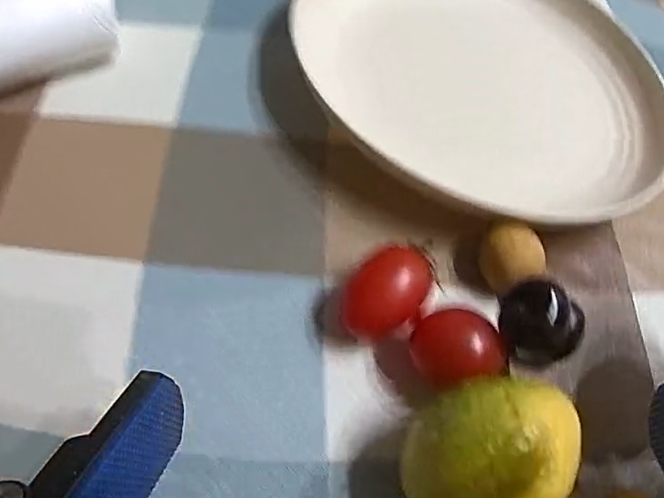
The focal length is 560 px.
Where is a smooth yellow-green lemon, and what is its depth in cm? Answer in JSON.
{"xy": [490, 461], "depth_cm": 13.2}
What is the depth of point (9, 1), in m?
0.18
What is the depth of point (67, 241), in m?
0.18
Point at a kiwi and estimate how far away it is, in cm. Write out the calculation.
Position in the image: (510, 253)
Opposite edges: (478, 265), (541, 240)
Size in the image = √((541 - 478)² + (265 - 240)²) = 68 px
Physical size ≈ 2.5 cm
Depth = focal length × physical size / size in the image = 560 × 2.5 / 68 = 20.6 cm
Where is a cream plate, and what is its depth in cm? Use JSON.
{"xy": [476, 73], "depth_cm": 27.9}
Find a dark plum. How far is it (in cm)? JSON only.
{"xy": [542, 324], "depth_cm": 17.0}
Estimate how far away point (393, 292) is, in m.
0.17
